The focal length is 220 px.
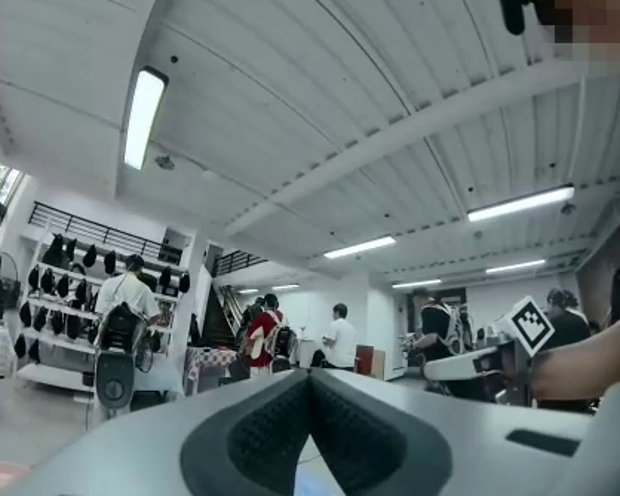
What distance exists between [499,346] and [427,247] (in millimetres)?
4629

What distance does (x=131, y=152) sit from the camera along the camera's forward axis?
1794mm

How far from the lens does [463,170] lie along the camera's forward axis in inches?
90.08

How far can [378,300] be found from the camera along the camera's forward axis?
5.37 metres

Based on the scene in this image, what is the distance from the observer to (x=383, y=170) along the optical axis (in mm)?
2518

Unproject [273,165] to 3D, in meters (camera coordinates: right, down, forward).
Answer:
(-0.431, -0.987, 2.594)

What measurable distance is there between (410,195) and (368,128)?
4.115ft

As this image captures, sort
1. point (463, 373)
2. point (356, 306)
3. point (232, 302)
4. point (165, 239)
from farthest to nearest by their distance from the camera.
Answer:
point (165, 239), point (232, 302), point (356, 306), point (463, 373)

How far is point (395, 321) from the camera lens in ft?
18.38

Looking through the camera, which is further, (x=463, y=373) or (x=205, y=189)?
(x=205, y=189)

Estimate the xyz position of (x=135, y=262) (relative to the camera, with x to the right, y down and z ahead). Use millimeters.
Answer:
(-1726, 110, 1890)

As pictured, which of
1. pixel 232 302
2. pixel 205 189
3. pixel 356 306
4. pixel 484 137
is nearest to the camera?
pixel 484 137

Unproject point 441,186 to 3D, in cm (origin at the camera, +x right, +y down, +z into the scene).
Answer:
(167.9, -81.8, 261.3)

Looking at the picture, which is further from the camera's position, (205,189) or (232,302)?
(232,302)

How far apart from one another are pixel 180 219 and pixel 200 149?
1773 mm

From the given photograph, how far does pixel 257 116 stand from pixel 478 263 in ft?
17.36

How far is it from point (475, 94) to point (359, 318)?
4.76 meters

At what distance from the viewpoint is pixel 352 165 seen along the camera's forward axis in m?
2.23

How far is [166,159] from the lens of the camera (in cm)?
199.9

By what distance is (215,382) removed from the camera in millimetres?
2884

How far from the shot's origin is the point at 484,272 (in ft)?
14.63

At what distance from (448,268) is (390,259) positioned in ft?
4.88

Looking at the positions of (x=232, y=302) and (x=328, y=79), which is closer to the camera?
(x=328, y=79)
